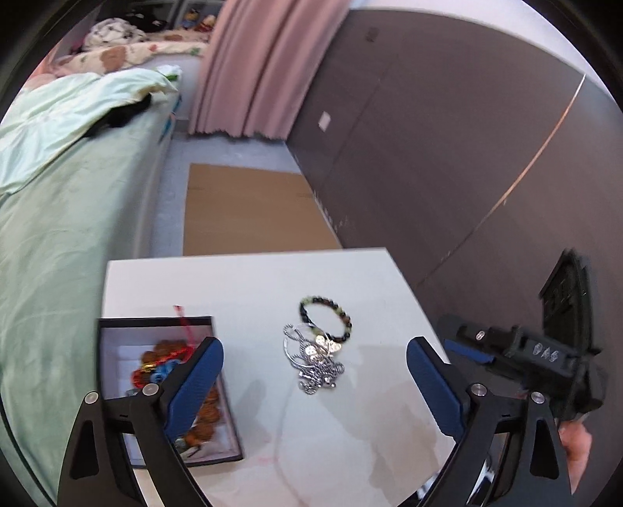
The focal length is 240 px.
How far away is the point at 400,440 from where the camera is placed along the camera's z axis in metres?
0.226

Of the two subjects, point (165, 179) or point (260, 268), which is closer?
point (260, 268)

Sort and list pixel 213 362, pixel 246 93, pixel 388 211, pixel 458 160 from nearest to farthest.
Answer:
pixel 213 362 → pixel 458 160 → pixel 388 211 → pixel 246 93

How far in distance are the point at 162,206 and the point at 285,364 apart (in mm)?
948

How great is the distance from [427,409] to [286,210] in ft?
3.430

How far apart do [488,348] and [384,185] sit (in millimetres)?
855

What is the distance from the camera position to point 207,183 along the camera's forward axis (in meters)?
1.052

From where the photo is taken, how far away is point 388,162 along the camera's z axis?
0.846 metres

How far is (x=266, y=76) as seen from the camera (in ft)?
3.513

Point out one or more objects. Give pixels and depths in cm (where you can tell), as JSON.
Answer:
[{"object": "silver chain", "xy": [315, 365]}, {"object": "black box", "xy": [117, 324], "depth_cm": 14.4}]

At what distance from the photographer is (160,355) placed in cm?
17.4

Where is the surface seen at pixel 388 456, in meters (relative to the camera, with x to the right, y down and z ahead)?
(0.088, 0.215, 0.209)

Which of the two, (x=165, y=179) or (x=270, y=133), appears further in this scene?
(x=270, y=133)

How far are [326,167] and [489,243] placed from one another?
92.3 cm

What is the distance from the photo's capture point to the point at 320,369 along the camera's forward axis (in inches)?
9.95

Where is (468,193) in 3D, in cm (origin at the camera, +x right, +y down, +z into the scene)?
(46.4, -23.4, 58.1)

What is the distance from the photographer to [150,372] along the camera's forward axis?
16.0 cm

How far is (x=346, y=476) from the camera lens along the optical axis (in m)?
0.181
